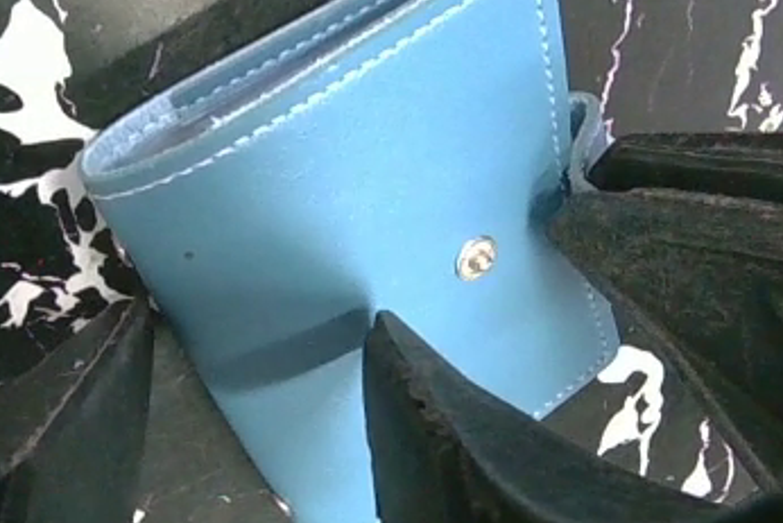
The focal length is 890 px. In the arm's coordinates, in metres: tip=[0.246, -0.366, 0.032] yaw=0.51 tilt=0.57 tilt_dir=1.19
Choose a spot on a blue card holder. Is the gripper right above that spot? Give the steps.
Blue card holder: pixel (374, 159)
Spot straight below the gripper: (253, 322)
Error right in the picture ~ 0.017 m
Error up in the picture ~ 0.031 m
Picture right, in the arm's axes = (cos(yaw), sin(yaw)) = (cos(0.51), sin(0.51)) = (0.873, 0.488)
Picture up, in the arm's axes = (-sin(yaw), cos(yaw)) = (-0.488, 0.873)
Move = error right * picture right + error up * picture up = 0.017 * (0.873, 0.488) + 0.031 * (-0.488, 0.873) = (0.000, 0.035) m
Target = tip + move = (0.246, -0.366) + (0.000, 0.035) = (0.246, -0.331) m
Length of the move = sqrt(0.000**2 + 0.035**2) = 0.035 m
Lined up (within 0.02 m)? 0.035 >= 0.02, so no
